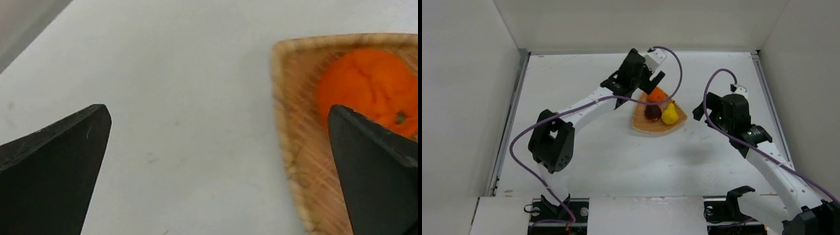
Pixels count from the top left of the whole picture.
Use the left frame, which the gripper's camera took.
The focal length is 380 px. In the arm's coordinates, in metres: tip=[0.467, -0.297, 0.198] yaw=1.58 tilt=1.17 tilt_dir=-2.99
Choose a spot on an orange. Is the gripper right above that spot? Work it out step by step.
Orange: pixel (370, 92)
Where the gripper would land: (282, 138)
Offset right in the picture ≈ 0.060 m
Offset up in the picture ≈ 0.020 m
Picture right, in the arm's axes = (cos(yaw), sin(yaw)) = (cos(1.58), sin(1.58)) = (-0.009, 1.000)
Picture up, in the arm's axes = (-sin(yaw), cos(yaw)) = (-1.000, -0.009)
Move = offset right × picture right + offset up × picture up = 0.060 × (-0.009, 1.000) + 0.020 × (-1.000, -0.009) = (-0.021, 0.060) m
New position = tip + move = (0.467, -0.297) + (-0.021, 0.060) = (0.446, -0.237) m
Distance to move = √((-0.021)² + 0.060²) = 0.064 m
Lined up (within 0.02 m)? 0.064 ≥ 0.02, so no
